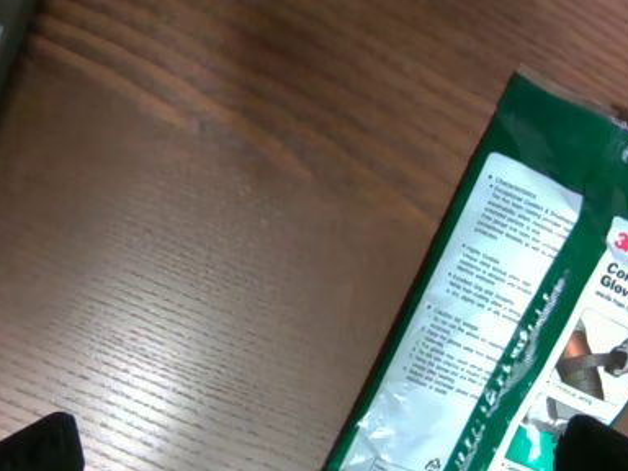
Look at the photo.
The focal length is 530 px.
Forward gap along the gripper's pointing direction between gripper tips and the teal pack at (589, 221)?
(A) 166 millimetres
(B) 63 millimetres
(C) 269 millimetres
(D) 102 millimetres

A

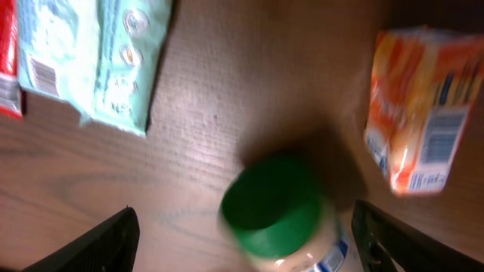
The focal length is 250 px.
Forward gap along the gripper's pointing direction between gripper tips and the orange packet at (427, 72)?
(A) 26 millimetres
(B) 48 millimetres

A

